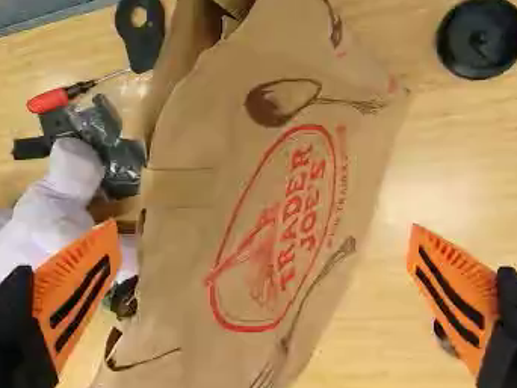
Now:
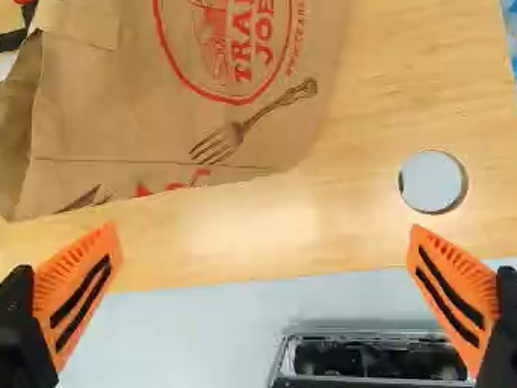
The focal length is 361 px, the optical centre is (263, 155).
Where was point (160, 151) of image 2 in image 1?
out of view
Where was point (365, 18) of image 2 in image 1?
[405, 161]
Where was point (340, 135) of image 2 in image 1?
[375, 275]
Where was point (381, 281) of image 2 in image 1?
hidden
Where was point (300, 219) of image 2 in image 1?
[331, 351]
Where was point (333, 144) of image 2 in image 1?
[367, 283]
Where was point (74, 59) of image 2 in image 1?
out of view
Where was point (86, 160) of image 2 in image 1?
out of view
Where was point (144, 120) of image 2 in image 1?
out of view
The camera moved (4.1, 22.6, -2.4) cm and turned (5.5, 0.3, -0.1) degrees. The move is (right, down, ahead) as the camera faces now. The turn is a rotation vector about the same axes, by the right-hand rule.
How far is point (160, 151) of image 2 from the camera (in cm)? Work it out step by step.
Same point in image 1: out of view, so can't triangulate
Depth ≈ 27.4 cm
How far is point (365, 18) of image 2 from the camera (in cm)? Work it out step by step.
Same point in image 1: (405, 161)
Lens distortion: small
Without the rotation = (405, 161) rotated by (-5.5, -0.3, 0.1) degrees = (404, 196)
Disparity in y = 196 − 18 = 178 px
Pixels from centre = 196 − 155 = 41 px
Depth = (focal length × move down − pixels from centre × move ahead) ÷ disparity = (361 × 22.6 − 41 × (-2.4)) ÷ 178 = (8158.6 − (-98.4)) ÷ 178 = 8257 ÷ 178 = 46.4 cm
